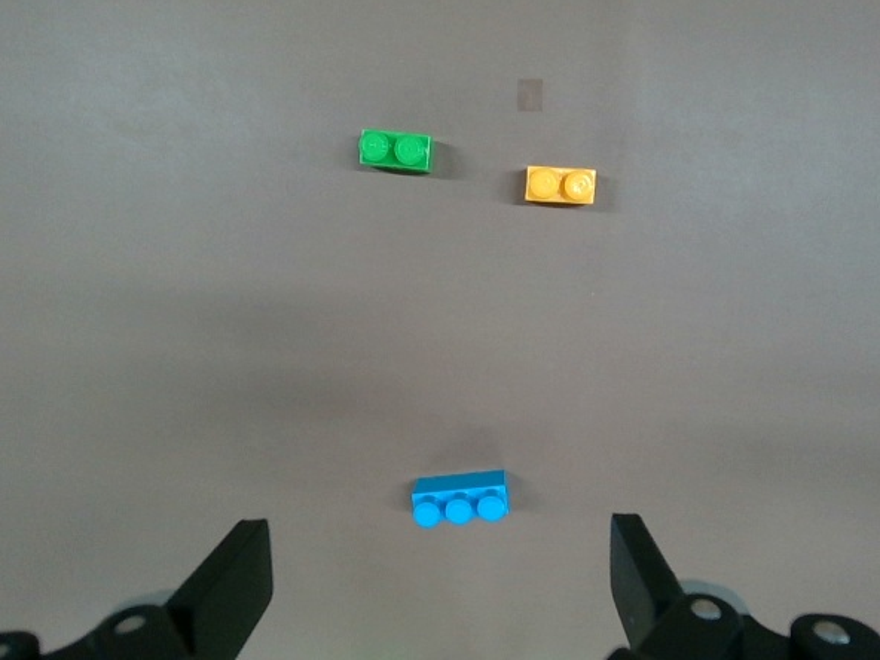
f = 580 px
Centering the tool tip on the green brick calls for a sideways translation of 7.2 cm left.
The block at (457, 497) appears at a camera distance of 57.0 cm.
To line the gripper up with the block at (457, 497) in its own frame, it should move 1.3 cm left and 15.8 cm down.
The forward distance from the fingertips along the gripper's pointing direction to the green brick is 36.8 cm.
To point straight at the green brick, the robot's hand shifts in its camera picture up.
